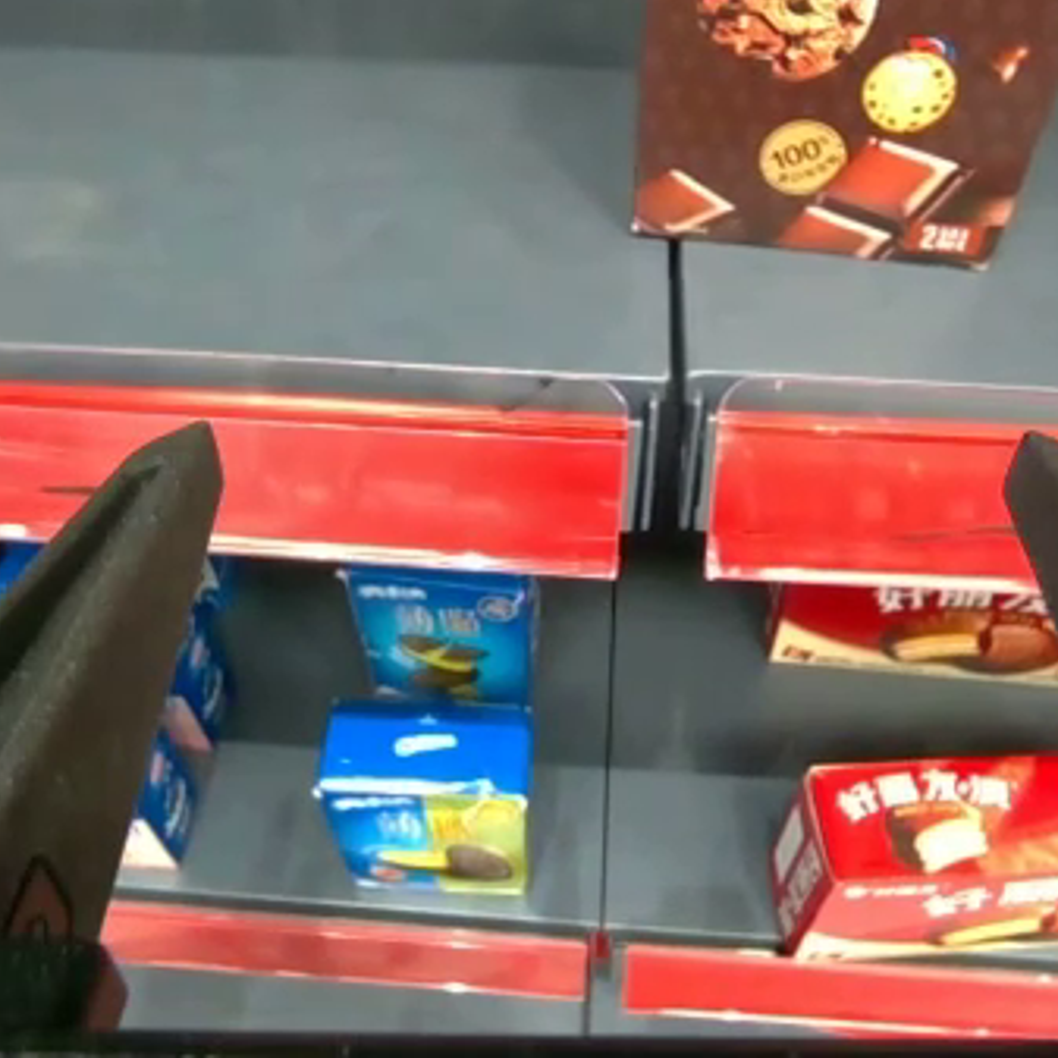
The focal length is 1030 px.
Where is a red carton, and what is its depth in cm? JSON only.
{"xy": [946, 855], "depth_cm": 45.9}
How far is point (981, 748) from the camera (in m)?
0.601
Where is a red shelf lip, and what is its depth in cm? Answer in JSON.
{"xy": [682, 981], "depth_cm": 55.2}
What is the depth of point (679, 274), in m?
0.255
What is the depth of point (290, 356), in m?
0.237
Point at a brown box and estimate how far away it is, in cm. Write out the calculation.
Location: (855, 48)
Edges: (641, 75), (1052, 98)
Size in the image = √((1052 − 641)² + (98 − 75)²) = 412 px
True size ≈ 8.7 cm
Depth = focal length × true size ÷ size in the image = 1030 × 8.7 ÷ 412 = 21.8 cm
